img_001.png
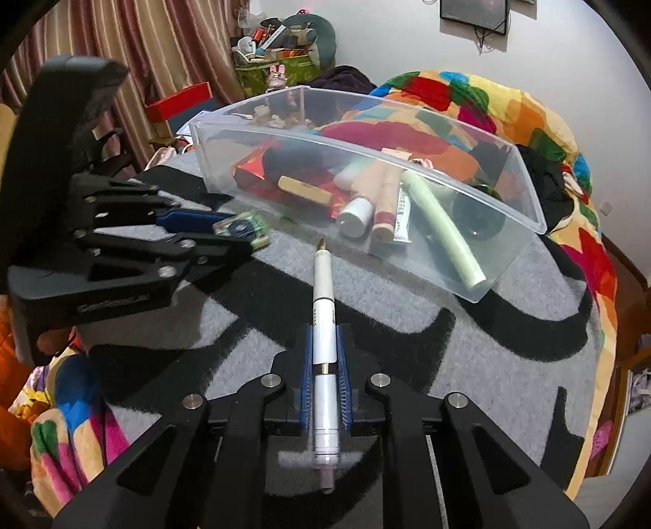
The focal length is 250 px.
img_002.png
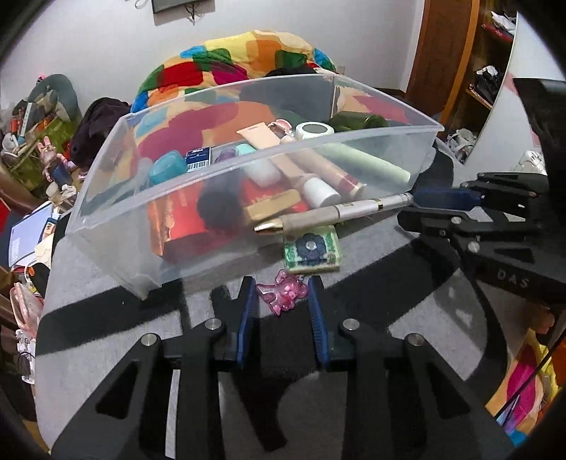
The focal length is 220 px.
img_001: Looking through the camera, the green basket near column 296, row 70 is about 130 cm away.
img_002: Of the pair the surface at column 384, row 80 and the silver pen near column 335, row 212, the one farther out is the surface at column 384, row 80.
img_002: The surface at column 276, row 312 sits 12 cm from the camera.
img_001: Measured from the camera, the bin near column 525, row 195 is 11 cm away.
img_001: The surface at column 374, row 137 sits 25 cm from the camera.
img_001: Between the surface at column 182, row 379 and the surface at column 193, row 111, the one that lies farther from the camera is the surface at column 193, row 111.
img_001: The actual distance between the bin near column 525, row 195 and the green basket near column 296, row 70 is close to 178 cm.
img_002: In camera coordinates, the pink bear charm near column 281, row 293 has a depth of 12 cm.
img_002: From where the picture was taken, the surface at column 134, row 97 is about 113 cm away.
